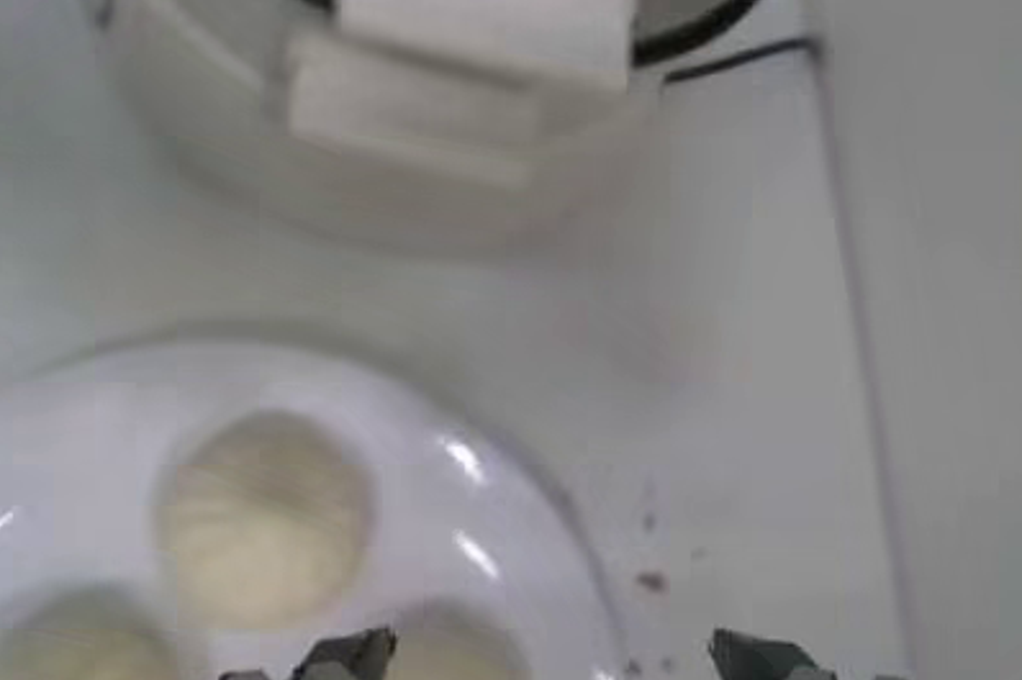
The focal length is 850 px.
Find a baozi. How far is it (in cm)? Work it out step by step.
Position in the image: (268, 517)
Edges: (180, 592), (352, 454)
Size in the image = √((352 − 180)² + (592 − 454)²) = 221 px
Physical size ≈ 8.6 cm
Distance from the camera = focal length × physical size ÷ size in the image = 850 × 8.6 ÷ 221 = 33.1 cm
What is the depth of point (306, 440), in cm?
34.7
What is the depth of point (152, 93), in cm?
36.2
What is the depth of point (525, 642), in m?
0.369
